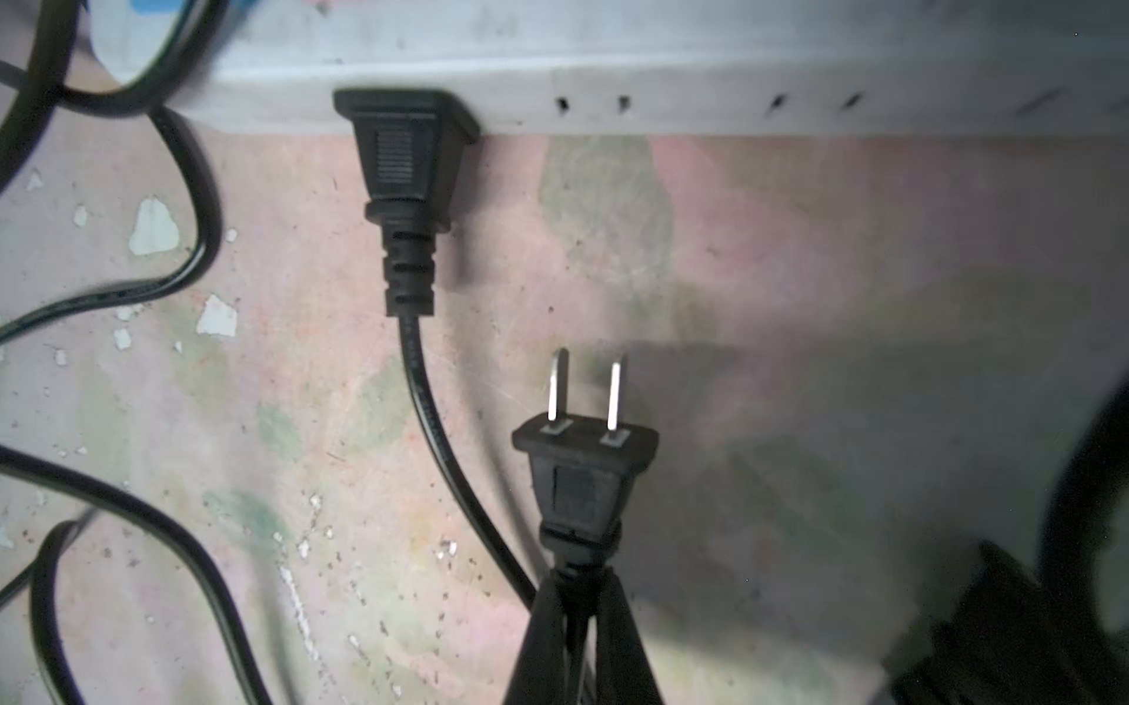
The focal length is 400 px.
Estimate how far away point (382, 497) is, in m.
0.120
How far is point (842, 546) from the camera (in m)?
0.096
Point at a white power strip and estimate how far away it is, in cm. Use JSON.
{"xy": [613, 67], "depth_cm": 7.1}
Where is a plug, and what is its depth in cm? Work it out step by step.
Position in the image: (590, 456)
Edge pixels: (517, 428), (635, 477)
Apparent size = √((635 − 517)² + (477 − 428)²) = 128 px
Real size ≈ 2.7 cm
Depth = focal length × real size ÷ apparent size = 400 × 2.7 ÷ 128 = 8.4 cm
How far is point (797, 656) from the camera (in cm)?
10.0
